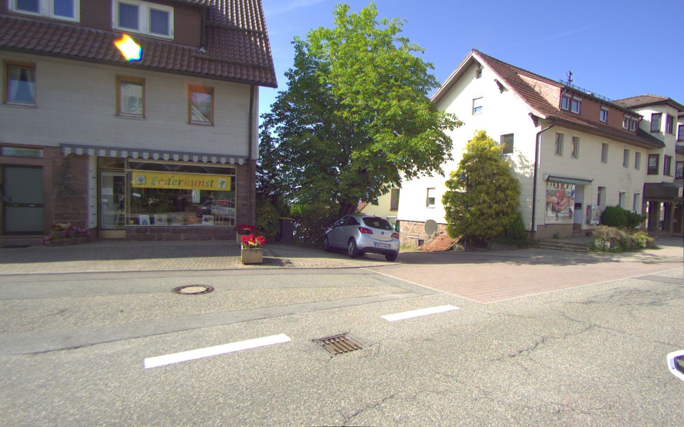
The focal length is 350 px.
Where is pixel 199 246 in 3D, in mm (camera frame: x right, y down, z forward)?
(-4384, 874, 10580)

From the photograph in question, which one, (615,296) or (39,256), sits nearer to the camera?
(615,296)

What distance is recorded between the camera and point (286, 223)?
14777 mm

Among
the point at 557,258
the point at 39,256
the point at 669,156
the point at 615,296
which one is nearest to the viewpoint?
the point at 615,296

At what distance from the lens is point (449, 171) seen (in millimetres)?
20336

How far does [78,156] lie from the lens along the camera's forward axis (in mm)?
10884

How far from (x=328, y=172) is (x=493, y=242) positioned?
970 cm

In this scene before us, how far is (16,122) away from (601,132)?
27.0 meters

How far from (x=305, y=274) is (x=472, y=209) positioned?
13.6m

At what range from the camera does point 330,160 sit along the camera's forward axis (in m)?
13.7

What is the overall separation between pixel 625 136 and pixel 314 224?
65.4ft

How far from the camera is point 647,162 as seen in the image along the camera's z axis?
975 inches

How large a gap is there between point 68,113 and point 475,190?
56.8ft

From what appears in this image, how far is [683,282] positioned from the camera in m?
8.04

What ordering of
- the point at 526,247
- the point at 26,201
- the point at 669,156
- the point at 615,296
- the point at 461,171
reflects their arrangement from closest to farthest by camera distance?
the point at 615,296, the point at 26,201, the point at 526,247, the point at 461,171, the point at 669,156

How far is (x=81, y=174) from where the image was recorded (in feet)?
35.8

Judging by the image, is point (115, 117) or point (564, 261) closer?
point (115, 117)

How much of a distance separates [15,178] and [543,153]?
21.4m

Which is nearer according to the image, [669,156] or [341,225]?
[341,225]

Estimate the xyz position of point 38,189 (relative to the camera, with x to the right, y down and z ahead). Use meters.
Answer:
(-9.42, -0.77, 10.79)

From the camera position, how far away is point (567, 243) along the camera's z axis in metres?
16.2

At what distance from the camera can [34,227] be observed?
10.8m

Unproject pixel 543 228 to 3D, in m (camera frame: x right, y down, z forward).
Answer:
(10.35, 0.61, 18.27)
